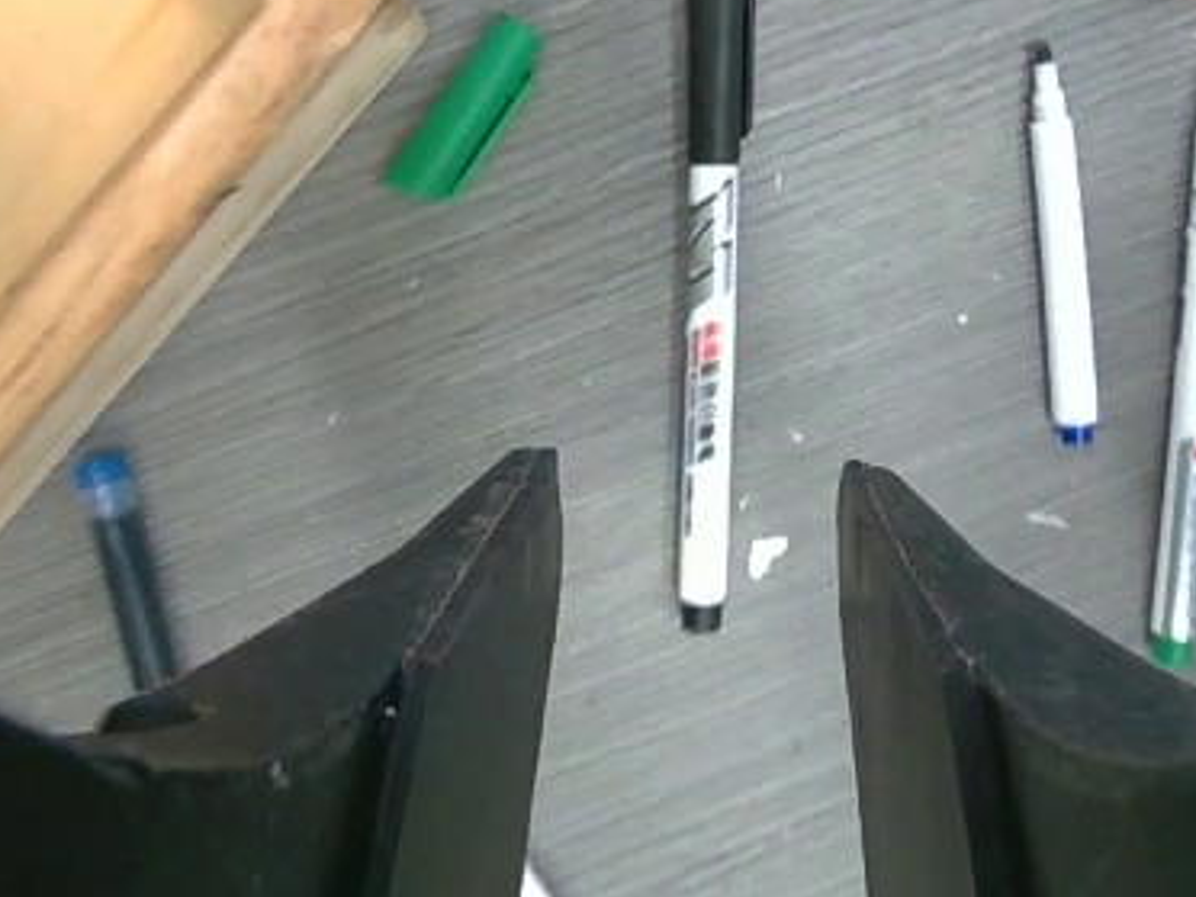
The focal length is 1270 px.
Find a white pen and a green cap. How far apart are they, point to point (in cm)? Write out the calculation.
White pen: at (1056, 175), depth ≈ 27.0 cm
Green cap: at (464, 126), depth ≈ 25.2 cm
Offset across the image ≈ 12.3 cm
Depth offset = 27.0 − 25.2 = 1.8 cm
Distance = √(offset across the image² + depth offset²) = √(12.3² + 1.8²) = 12.4 cm
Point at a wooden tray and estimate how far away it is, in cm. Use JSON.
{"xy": [20, 43], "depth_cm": 24.4}
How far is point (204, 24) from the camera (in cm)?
24.7
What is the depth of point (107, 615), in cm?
26.4
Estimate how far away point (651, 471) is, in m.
0.275
